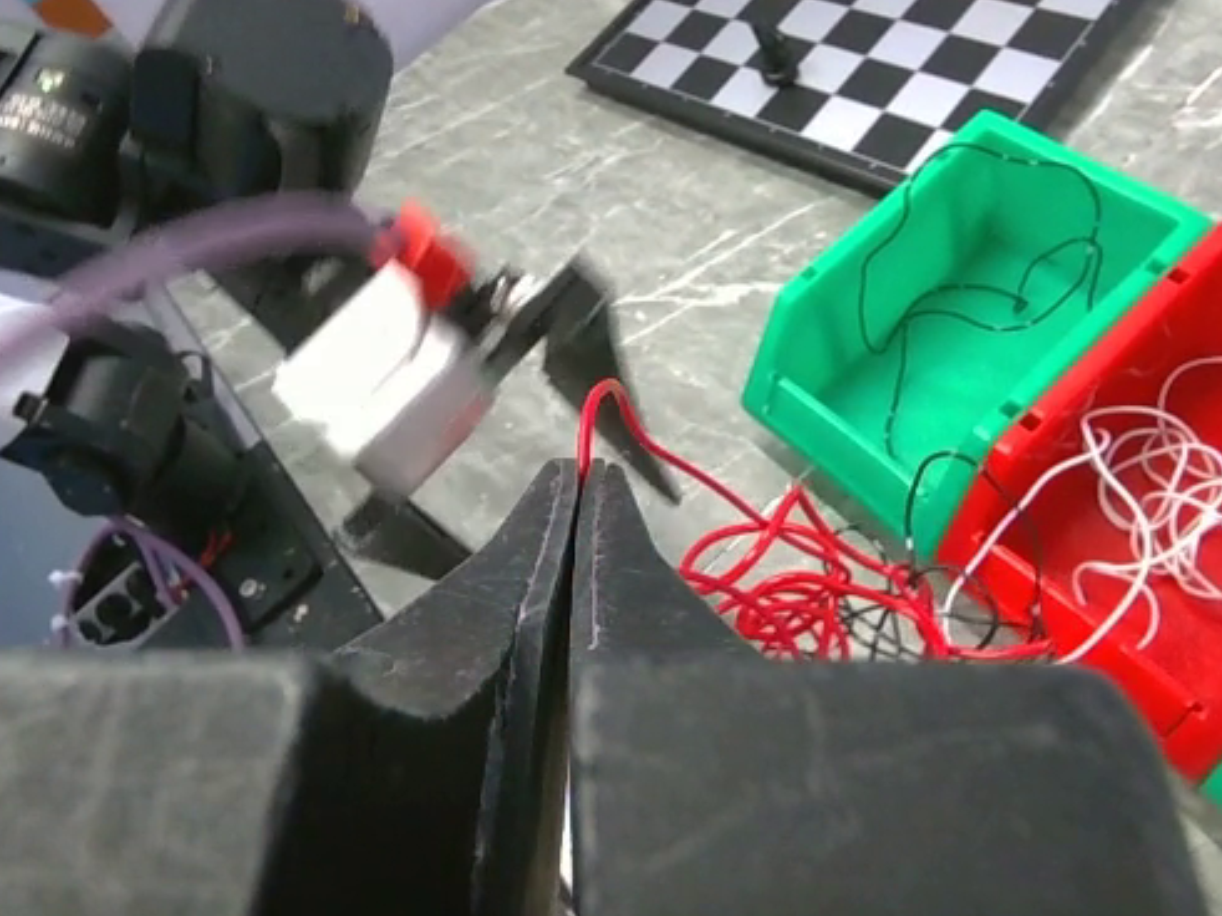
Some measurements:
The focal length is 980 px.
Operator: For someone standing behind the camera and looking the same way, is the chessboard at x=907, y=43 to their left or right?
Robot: right
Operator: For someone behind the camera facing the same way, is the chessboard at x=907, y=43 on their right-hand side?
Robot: yes
